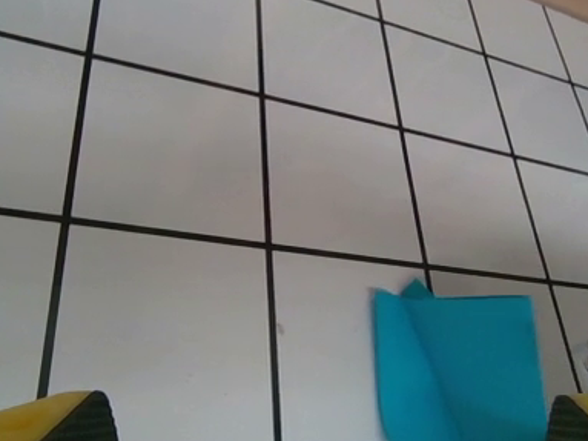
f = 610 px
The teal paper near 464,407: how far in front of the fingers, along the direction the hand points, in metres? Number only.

0.169

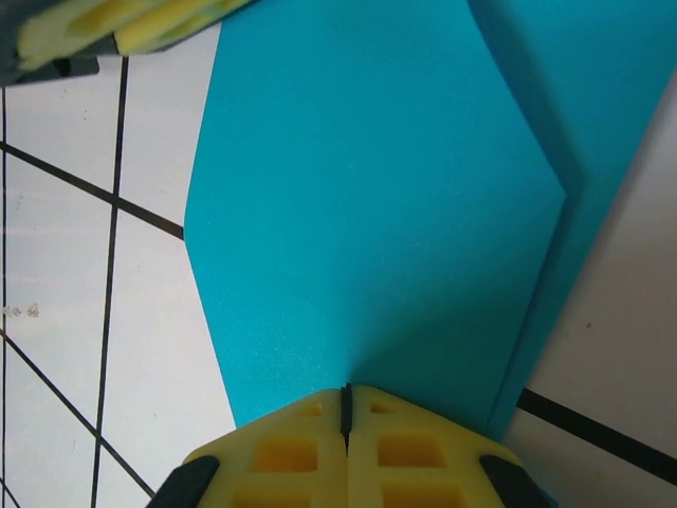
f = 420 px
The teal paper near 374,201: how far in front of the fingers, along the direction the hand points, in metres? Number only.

0.013

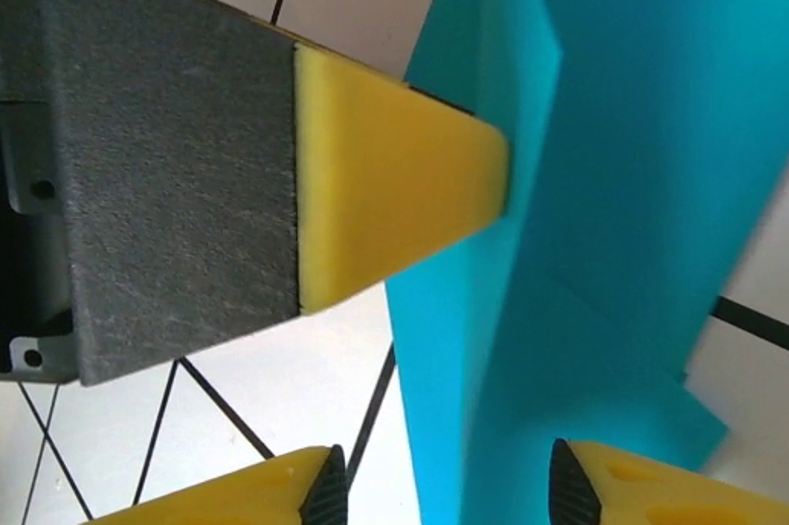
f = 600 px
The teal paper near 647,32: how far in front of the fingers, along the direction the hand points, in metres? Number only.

0.057

